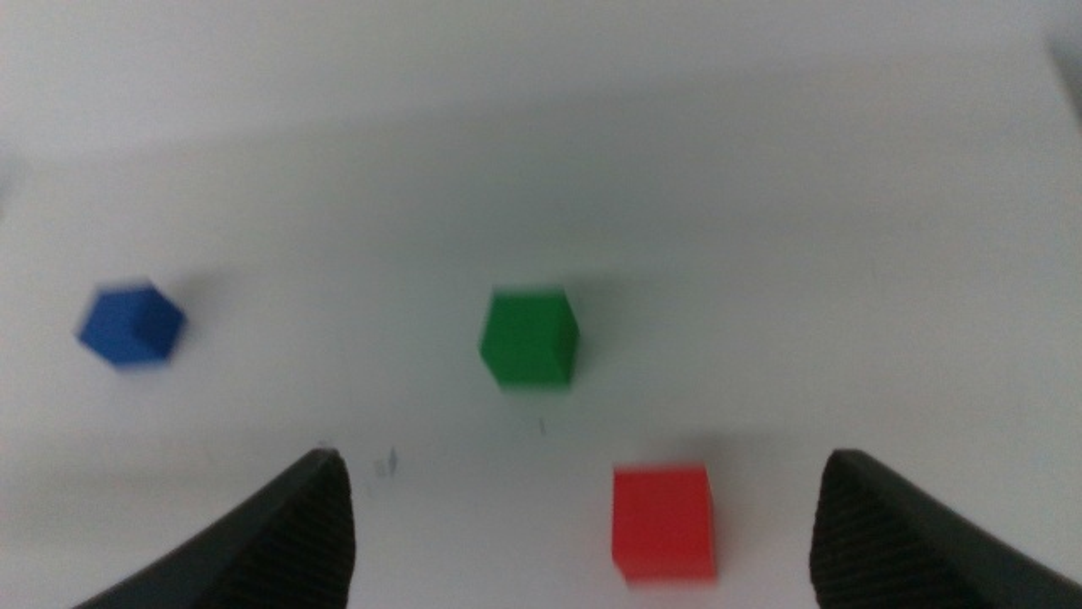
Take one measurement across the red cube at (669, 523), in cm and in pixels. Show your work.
Real size ~ 5.2 cm
Endpoints: (613, 526), (714, 522)
Size in pixels = sqrt((714 - 613)**2 + (526 - 522)**2) = 101 px
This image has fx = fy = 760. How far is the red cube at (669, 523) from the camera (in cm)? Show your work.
Distance = focal length * real size / size in pixels = 760 * 5.2 / 101 = 39.1 cm
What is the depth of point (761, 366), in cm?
48.5
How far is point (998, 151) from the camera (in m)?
0.535
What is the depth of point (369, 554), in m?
0.483
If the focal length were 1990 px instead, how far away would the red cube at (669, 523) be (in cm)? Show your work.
Distance = focal length * real size / size in pixels = 1990 * 5.2 / 101 = 102.5 cm
